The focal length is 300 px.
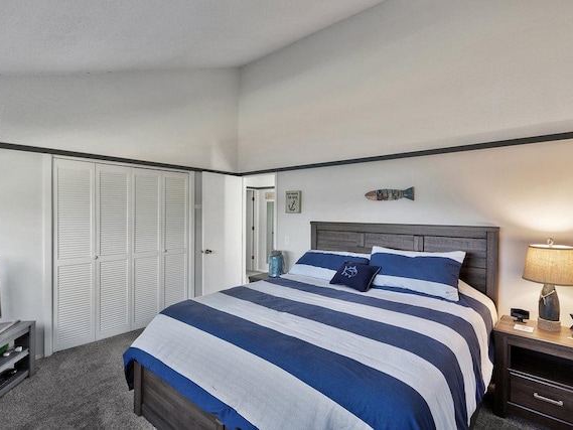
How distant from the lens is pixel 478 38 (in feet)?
8.62

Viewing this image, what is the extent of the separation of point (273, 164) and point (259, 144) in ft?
1.44

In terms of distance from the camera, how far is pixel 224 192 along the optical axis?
457 centimetres

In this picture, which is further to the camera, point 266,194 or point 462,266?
point 266,194

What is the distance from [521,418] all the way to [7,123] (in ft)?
16.0

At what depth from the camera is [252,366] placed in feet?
4.90

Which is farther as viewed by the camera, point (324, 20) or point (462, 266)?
point (324, 20)

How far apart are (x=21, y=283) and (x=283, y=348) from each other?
2902 millimetres

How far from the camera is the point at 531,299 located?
7.91ft

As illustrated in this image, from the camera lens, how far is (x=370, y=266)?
2799 mm

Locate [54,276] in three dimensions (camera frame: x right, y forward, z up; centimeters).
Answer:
(-235, 320, -63)

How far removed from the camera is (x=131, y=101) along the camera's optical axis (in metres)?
3.66

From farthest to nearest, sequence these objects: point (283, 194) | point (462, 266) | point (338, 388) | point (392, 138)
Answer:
point (283, 194), point (392, 138), point (462, 266), point (338, 388)

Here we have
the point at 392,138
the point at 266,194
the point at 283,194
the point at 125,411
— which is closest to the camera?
the point at 125,411

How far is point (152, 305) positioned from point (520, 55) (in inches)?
184

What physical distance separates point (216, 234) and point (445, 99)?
3306 millimetres

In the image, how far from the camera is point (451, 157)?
2.80 m

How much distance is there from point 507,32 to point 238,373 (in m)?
3.27

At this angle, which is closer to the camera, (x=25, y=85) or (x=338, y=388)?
(x=338, y=388)

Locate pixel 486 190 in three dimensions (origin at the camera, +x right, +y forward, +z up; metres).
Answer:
(1.77, 2.60, 0.21)

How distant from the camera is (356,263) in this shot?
9.56 ft

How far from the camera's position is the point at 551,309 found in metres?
2.11

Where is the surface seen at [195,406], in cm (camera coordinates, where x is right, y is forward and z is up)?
(-51, 174, -108)
